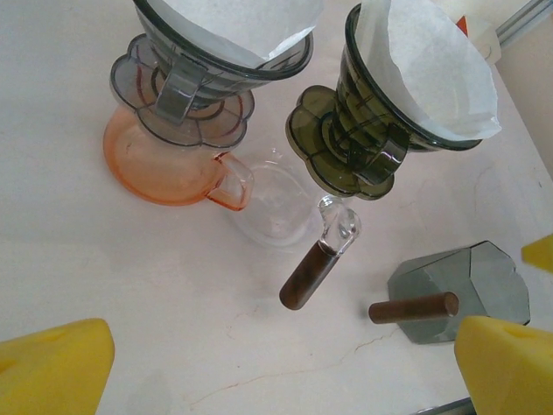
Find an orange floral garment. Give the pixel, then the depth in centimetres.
No orange floral garment visible
Who's farther from the camera here, the point at x=19, y=208 or the point at x=38, y=60?
The point at x=38, y=60
Roughly how much farther back than the point at x=347, y=216 is the point at x=374, y=387?
7.7 cm
